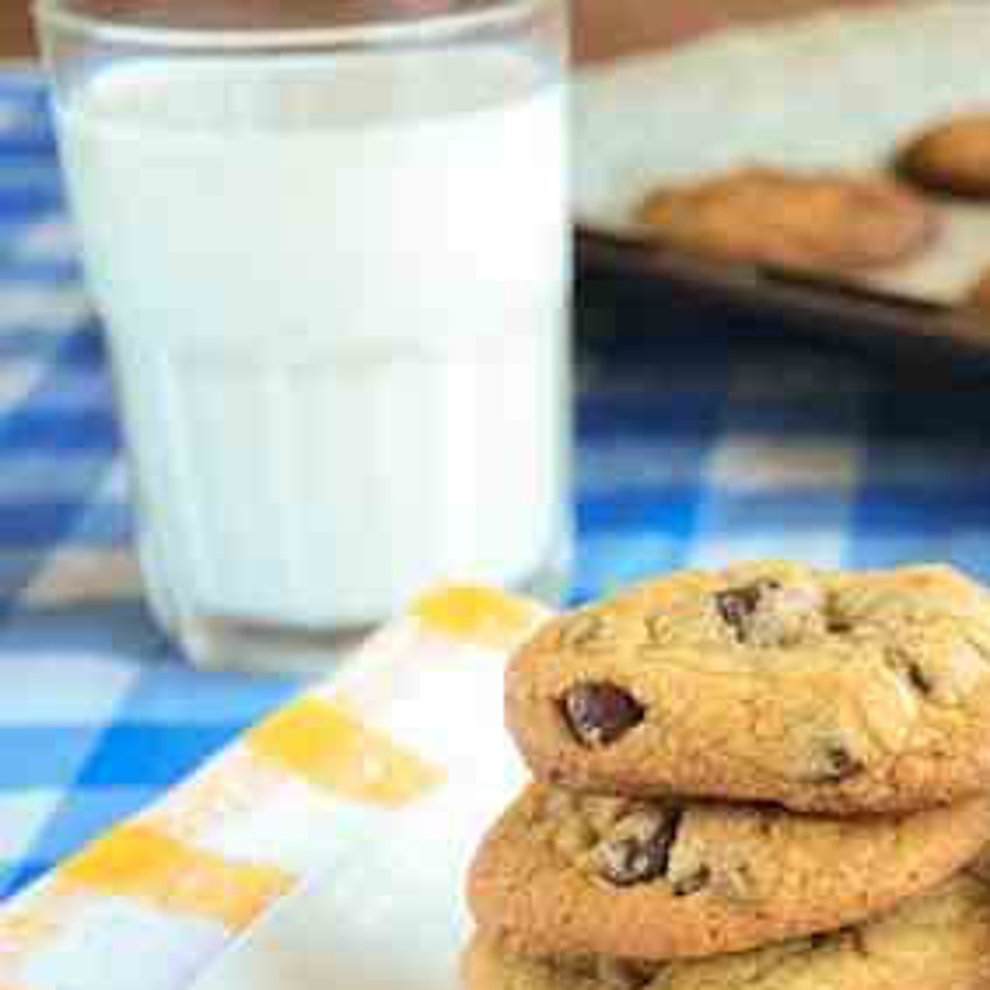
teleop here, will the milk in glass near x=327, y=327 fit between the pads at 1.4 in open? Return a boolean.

False

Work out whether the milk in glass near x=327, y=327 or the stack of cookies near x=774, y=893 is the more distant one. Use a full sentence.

Comparing how far the milk in glass near x=327, y=327 and the stack of cookies near x=774, y=893 are from the camera, the farther is the milk in glass.

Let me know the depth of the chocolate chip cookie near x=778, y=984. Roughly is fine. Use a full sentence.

Along the camera's viewing axis, the chocolate chip cookie near x=778, y=984 is 44 cm out.

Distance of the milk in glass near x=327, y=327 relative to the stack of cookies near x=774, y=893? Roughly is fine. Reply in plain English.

Straight-line distance, the stack of cookies near x=774, y=893 to the milk in glass near x=327, y=327: 24 cm.

